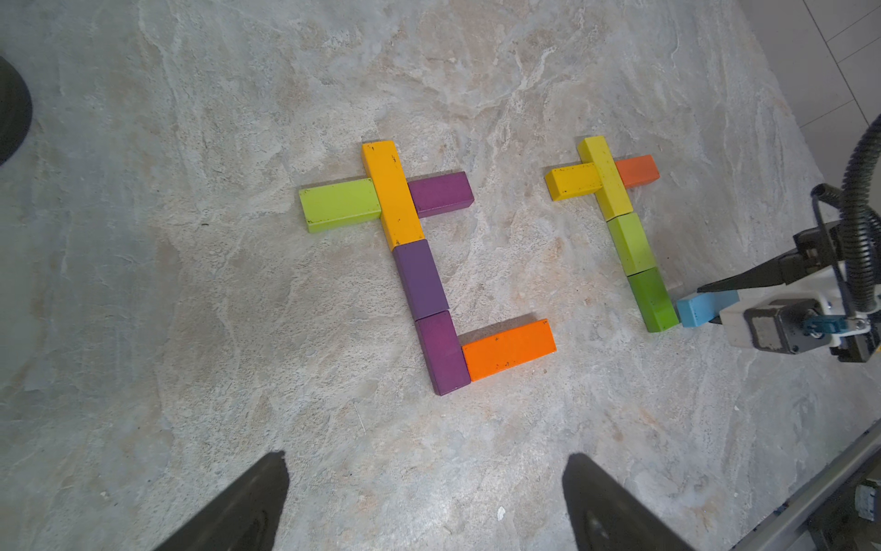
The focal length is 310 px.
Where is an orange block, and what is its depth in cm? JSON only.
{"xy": [515, 347], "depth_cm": 26.1}
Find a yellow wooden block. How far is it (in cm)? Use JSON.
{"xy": [570, 180], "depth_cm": 31.8}
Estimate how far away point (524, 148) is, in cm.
32.6
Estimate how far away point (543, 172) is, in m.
0.327
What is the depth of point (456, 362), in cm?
24.4
